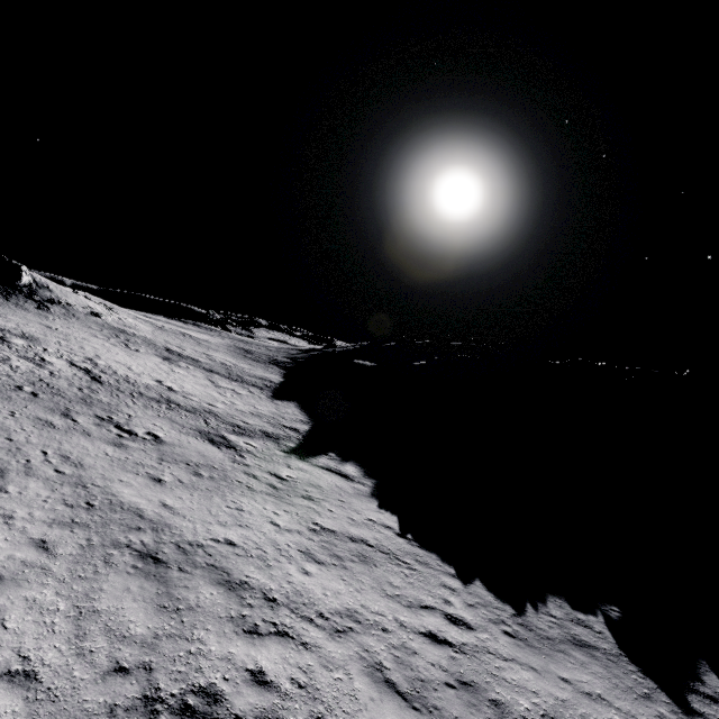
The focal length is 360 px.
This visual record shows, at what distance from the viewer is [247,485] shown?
14.0 meters

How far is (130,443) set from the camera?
1454 centimetres

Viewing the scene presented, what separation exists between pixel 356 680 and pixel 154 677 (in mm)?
3578

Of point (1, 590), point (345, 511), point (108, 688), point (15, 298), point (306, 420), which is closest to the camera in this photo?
point (108, 688)

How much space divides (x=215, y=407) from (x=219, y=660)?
18.7 m

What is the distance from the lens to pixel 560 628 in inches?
384

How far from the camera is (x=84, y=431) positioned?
14125 millimetres

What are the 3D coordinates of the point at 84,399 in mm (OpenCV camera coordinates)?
(-13276, 1928, 17375)

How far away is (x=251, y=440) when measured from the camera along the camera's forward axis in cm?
1942

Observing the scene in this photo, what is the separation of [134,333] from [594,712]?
46.7 meters

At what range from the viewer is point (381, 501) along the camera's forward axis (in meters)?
15.7

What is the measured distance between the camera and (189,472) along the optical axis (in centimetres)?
1361

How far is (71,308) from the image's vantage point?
3897 cm

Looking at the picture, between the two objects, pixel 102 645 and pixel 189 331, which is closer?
pixel 102 645

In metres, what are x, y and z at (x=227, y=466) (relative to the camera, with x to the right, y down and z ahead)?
(-5.57, 4.53, 15.16)

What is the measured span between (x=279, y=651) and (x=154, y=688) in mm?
2197

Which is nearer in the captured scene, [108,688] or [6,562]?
[108,688]

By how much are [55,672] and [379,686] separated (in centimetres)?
547

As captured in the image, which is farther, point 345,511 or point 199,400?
point 199,400

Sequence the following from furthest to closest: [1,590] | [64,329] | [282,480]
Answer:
[64,329]
[282,480]
[1,590]

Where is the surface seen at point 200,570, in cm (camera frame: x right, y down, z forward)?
(-384, 509, 869)

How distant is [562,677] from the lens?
8.07 m

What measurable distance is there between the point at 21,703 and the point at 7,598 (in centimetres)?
224
